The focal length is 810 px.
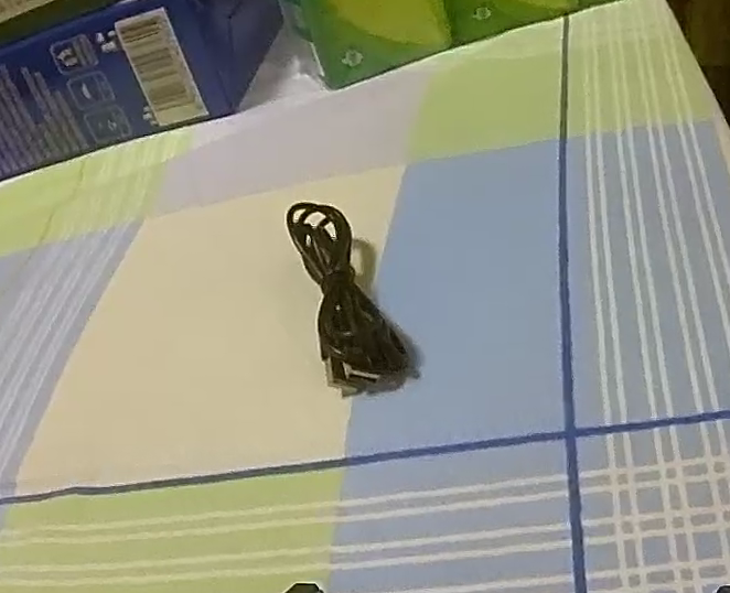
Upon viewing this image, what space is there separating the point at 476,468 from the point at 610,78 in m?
0.249

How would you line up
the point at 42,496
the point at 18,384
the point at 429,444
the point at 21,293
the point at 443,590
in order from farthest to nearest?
the point at 21,293 → the point at 18,384 → the point at 42,496 → the point at 429,444 → the point at 443,590

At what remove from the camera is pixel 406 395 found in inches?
11.28

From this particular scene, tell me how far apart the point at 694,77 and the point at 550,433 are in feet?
0.776

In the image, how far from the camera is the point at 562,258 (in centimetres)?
31.6

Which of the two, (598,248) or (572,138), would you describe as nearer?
(598,248)

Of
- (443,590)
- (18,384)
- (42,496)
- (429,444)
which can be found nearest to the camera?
(443,590)

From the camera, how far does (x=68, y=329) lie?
0.383m

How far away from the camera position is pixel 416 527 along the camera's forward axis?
24.5cm

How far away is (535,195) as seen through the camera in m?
0.352

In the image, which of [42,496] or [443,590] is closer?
[443,590]

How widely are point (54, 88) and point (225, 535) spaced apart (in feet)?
1.144

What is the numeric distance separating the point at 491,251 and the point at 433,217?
3.8cm

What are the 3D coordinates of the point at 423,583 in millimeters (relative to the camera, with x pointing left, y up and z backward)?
(-16, -83, -228)

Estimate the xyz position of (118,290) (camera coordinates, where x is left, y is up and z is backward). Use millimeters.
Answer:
(121, 5, -394)

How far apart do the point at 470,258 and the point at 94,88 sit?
292 millimetres

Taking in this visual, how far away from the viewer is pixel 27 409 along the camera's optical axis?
1.141 feet

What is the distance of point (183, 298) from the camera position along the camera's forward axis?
14.57 inches

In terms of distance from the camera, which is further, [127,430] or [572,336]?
[127,430]

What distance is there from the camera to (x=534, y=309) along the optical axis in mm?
299

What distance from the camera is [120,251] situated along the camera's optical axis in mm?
419

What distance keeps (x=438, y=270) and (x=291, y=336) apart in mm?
64

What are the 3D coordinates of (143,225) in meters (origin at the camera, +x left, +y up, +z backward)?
(0.119, 0.039, -0.431)
